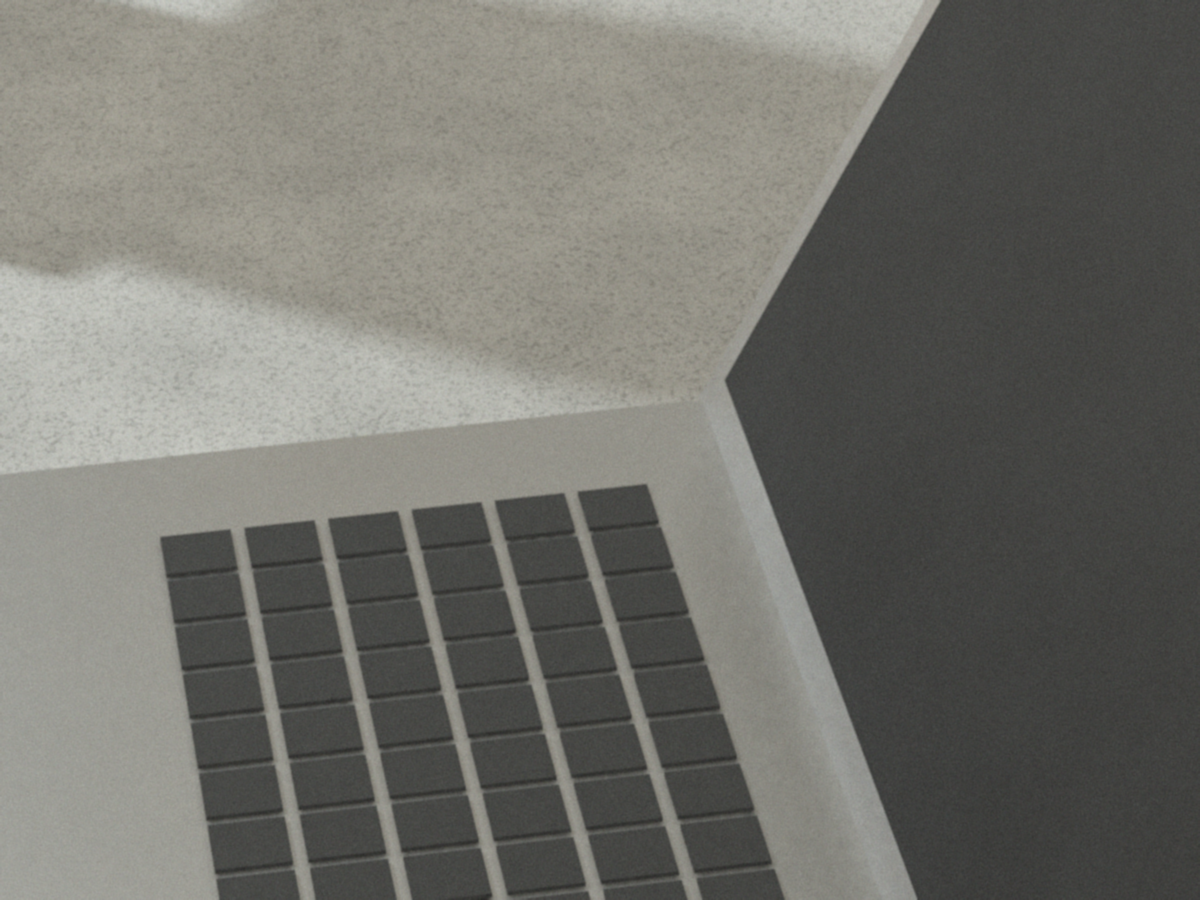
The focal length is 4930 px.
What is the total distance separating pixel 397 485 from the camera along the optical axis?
112.4 centimetres

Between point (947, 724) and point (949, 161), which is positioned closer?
point (947, 724)

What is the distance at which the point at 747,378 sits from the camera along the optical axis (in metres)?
1.131

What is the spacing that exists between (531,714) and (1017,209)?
147mm

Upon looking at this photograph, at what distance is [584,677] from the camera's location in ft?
3.457

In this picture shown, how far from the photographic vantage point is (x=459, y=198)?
1268 mm

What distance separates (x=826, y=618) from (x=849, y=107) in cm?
28.7

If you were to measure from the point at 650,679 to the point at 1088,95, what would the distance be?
155mm

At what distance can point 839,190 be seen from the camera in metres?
1.119

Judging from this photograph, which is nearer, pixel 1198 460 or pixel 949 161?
pixel 1198 460

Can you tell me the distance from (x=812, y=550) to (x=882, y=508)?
1.19 inches

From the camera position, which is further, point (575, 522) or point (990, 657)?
point (575, 522)

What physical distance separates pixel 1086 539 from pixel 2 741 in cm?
24.1

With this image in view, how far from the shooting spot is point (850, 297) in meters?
1.093

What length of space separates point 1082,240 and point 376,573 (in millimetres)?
187

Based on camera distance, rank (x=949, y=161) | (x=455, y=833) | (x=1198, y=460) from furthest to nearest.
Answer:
(x=949, y=161)
(x=455, y=833)
(x=1198, y=460)

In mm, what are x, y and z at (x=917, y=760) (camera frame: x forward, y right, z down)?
(987, 64, 62)

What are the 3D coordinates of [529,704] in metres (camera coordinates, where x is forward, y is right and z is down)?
(1.044, -0.015, 0.054)

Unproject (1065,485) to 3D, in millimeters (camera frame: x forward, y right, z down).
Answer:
(968, 91, 7)

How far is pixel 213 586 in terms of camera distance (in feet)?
3.567

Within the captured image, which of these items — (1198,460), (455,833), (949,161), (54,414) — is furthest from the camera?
(54,414)

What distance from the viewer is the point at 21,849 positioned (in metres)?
1.005

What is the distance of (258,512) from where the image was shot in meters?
1.115
